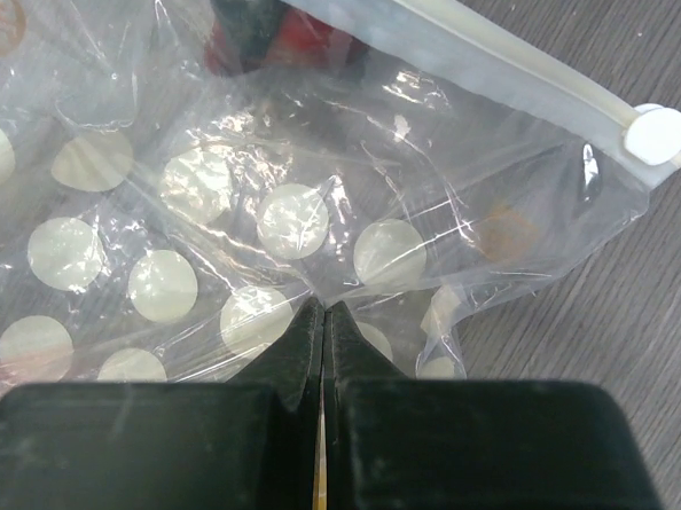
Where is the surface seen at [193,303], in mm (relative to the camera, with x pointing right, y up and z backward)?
(-57, -19, -174)

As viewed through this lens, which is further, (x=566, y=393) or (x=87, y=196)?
(x=87, y=196)

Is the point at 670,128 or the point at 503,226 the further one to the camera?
the point at 503,226

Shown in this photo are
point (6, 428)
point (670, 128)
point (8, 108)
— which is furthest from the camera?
point (8, 108)

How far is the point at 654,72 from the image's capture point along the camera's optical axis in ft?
0.562

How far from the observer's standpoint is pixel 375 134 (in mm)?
174

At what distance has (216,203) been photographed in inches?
6.88

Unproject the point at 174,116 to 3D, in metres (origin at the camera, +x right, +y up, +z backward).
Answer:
(-0.065, 0.055, -0.175)

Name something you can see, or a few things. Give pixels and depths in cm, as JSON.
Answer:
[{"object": "zip slider", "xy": [655, 132], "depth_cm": 12.1}]

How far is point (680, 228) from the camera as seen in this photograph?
173 mm

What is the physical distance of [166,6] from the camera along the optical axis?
0.174 meters

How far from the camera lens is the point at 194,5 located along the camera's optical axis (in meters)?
0.172

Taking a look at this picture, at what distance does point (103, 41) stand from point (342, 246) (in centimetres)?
12.5

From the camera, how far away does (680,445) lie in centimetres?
17.6

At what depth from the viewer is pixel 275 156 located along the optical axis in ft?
0.572

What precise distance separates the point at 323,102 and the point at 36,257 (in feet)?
0.426

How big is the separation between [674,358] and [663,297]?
0.079 feet

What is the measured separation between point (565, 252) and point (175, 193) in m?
0.153
